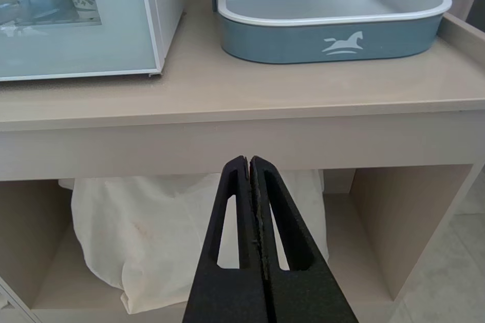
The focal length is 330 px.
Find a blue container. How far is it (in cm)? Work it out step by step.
Position in the image: (278, 31)
Edge pixels: (222, 31), (436, 31)
Size in the image = 436 − 222 = 214 px
Real size ≈ 31.2 cm
Depth = focal length × real size ÷ size in the image = 330 × 31.2 ÷ 214 = 48.1 cm
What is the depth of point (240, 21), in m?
0.470
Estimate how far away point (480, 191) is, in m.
1.497
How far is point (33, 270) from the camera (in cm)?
77.0
